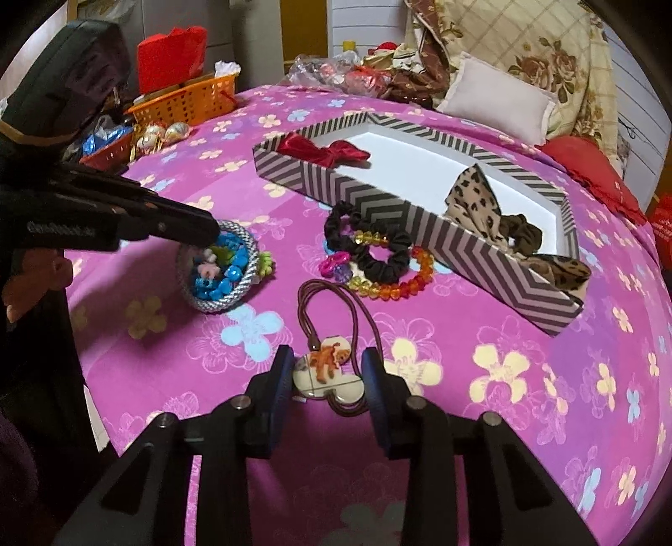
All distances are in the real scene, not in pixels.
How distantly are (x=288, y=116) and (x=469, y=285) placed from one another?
17.74 inches

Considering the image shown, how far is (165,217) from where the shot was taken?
11.2 cm

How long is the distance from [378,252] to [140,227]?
151mm

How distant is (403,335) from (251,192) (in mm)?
203

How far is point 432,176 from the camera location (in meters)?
0.260

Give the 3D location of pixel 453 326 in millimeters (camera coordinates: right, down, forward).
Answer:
(78, 23, 141)

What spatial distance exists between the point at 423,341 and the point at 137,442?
14.1 centimetres

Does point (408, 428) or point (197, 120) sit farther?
point (197, 120)

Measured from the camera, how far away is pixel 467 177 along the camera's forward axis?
0.166m

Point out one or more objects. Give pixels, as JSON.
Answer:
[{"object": "brown hair tie", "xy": [336, 302]}]

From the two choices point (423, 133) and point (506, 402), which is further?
point (423, 133)

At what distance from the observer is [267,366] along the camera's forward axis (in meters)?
0.130

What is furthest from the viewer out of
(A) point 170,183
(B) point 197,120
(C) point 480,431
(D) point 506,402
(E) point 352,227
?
(B) point 197,120

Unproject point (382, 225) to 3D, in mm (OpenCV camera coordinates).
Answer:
(42, -45, 177)

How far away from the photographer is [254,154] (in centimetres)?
24.0

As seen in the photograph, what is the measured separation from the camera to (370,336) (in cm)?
14.0

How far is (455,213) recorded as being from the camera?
0.568ft

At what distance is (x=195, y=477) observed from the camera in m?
0.089
